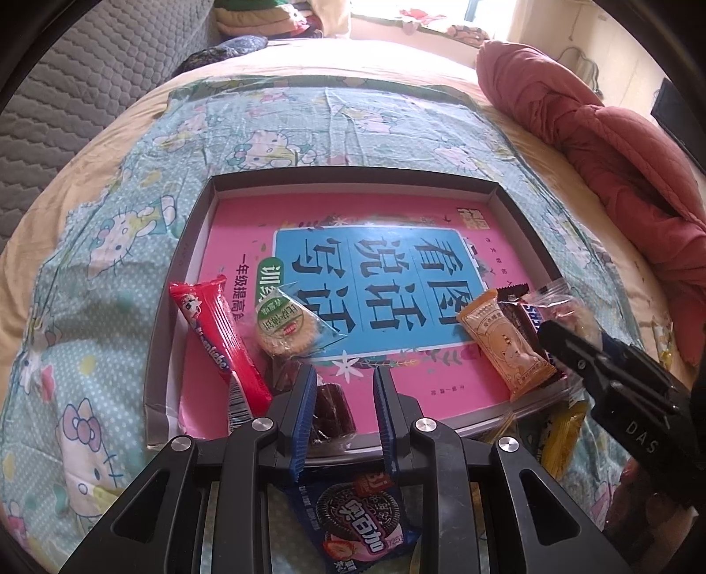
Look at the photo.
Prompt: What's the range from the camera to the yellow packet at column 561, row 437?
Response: roughly 12.2 centimetres

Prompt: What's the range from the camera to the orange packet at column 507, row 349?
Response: roughly 15.6 centimetres

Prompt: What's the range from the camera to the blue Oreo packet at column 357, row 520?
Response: roughly 10.2 centimetres

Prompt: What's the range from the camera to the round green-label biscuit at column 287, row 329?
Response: roughly 14.5 centimetres

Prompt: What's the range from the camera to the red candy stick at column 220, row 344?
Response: roughly 12.8 centimetres

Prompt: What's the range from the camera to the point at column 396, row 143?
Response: roughly 32.1 centimetres

